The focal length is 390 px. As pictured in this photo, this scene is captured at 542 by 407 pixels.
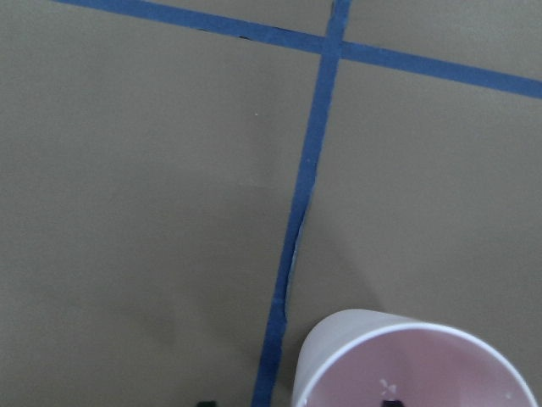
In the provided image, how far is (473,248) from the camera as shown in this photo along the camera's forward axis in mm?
204

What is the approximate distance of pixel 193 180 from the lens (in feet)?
0.673

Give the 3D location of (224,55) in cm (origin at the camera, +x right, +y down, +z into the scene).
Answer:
(-2.5, -8.1, 21.1)

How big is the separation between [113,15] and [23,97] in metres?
0.065

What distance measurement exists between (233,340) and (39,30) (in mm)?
194

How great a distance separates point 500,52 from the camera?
0.214 meters

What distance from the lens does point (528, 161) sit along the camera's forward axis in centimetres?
20.9

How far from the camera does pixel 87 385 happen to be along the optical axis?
195 millimetres

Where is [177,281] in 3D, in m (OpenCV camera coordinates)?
(-0.048, 0.039, 0.200)

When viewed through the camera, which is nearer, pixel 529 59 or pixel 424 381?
pixel 424 381

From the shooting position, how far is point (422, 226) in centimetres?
20.5

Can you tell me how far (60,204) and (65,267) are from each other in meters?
0.032

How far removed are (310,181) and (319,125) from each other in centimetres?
3.0

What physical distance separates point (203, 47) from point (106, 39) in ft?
0.172

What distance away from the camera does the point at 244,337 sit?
198 millimetres

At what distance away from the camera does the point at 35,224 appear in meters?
0.202

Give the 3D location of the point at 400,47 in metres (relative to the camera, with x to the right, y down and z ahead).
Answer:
(0.070, -0.086, 0.213)

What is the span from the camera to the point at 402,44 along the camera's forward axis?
21.4 cm

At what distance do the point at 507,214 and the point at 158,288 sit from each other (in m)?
0.185
